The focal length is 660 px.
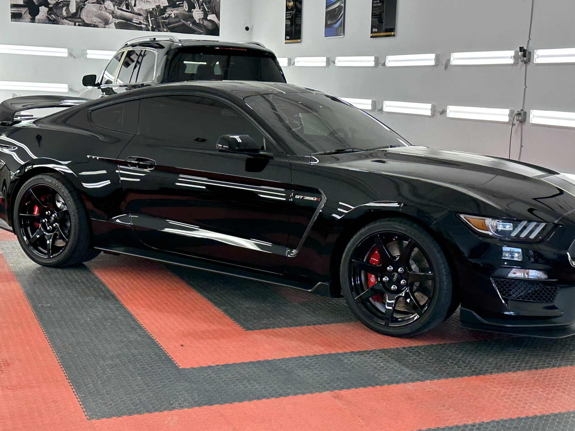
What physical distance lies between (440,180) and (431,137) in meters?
5.38

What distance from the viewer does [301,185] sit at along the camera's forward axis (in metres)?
3.67

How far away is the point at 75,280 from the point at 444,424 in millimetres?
2858

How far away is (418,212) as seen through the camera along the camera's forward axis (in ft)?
11.0

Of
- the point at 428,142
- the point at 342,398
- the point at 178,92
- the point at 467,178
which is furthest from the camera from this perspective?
the point at 428,142

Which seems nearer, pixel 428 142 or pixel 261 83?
pixel 261 83

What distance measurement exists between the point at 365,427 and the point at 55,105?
4002mm

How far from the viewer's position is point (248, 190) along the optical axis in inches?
150

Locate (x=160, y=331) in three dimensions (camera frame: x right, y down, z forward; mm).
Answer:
(-694, 634, 3645)

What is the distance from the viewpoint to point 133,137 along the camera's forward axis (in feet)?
14.3

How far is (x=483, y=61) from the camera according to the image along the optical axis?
7.74m

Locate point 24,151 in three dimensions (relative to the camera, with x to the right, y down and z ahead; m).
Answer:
(-1.88, -0.45, 4.76)

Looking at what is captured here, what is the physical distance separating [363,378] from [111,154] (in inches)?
90.7

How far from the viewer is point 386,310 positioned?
3.55 m

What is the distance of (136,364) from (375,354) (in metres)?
1.18

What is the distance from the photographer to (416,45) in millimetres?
8867

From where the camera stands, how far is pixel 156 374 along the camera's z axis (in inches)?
120

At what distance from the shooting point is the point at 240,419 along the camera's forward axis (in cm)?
264

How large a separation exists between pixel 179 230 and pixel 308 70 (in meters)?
7.87

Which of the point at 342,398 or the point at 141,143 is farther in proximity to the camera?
the point at 141,143

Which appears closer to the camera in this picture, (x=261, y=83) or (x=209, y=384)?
(x=209, y=384)

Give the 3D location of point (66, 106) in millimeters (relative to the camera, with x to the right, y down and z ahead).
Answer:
(-1884, -930, 5677)

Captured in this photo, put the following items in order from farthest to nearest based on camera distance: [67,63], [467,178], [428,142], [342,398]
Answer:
[67,63] → [428,142] → [467,178] → [342,398]
